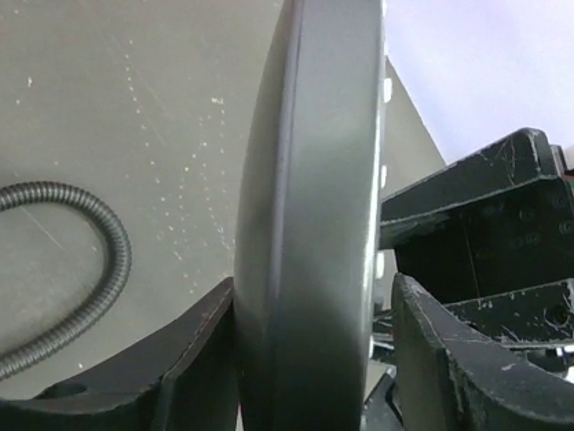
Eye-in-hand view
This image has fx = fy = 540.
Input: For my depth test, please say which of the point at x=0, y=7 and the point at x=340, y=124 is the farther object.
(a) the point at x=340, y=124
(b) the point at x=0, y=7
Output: b
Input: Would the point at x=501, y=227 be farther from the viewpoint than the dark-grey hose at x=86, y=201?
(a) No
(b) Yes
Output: a
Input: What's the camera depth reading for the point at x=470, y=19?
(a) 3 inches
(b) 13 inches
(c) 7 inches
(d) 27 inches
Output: d
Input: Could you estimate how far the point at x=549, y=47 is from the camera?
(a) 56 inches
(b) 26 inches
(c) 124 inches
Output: b
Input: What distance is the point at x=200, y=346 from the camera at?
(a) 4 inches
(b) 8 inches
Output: a
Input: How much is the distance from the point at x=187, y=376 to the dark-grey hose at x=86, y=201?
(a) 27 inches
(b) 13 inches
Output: b
